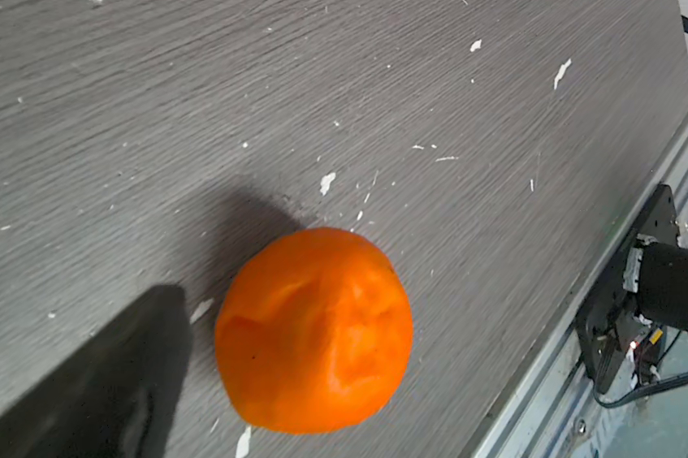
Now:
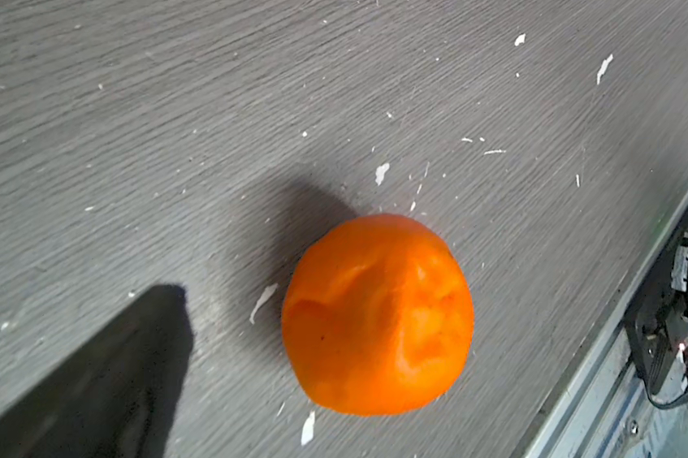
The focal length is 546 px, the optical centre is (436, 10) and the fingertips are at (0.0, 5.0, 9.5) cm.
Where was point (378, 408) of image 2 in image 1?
[310, 426]
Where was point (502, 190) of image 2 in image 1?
[453, 197]
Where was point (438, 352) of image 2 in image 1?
[372, 369]
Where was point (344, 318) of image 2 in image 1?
[276, 337]
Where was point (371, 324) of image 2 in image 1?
[303, 343]
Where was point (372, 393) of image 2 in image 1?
[303, 413]
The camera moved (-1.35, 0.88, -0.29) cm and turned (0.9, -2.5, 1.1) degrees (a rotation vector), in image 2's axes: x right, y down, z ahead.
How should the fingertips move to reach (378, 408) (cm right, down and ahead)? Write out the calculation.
Same point in image 1: (310, 426)
Lens distortion: small
With the camera's turn undone = (310, 426) rotated by (-0.9, 2.5, -1.1) degrees = (342, 438)
Disparity in x = 342 − 378 = -36 px
Pixels from centre = 342 − 436 = -94 px
Depth = (focal length × move right − pixels from centre × move ahead) / disparity = (546 × (-1.35) − (-94) × (-0.29)) / (-36) = (-737.1 − 27.26) / (-36) = -764.36 / (-36) = 21.2 cm
Right of the camera ≈ -2.3 cm
Down from the camera ≈ 14.5 cm
From the fingertips = (right, down, depth) − fingertips = (-2.3, 14.5, 21.2) − (0.0, 5.0, 9.5) = (-2.3, 9.5, 11.7) cm
Between the fingers? no
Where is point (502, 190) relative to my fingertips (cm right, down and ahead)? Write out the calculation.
Same point in image 1: (453, 197)
Lens distortion: small
With the camera's turn undone = (453, 197) rotated by (-0.9, 2.5, -1.1) degrees = (481, 207)
Disparity in x = 481 − 502 = -21 px
Pixels from centre = 481 − 436 = 45 px
Depth = (focal length × move right − pixels from centre × move ahead) / disparity = (546 × (-1.35) − 45 × (-0.29)) / (-21) = (-737.1 − (-13.05)) / (-21) = -724.05 / (-21) = 34.5 cm
Right of the camera ≈ 4.2 cm
Down from the camera ≈ 10.7 cm
From the fingertips = (right, down, depth) − fingertips = (4.2, 10.7, 34.5) − (0.0, 5.0, 9.5) = (4.2, 5.7, 25.0) cm
Between the fingers? no
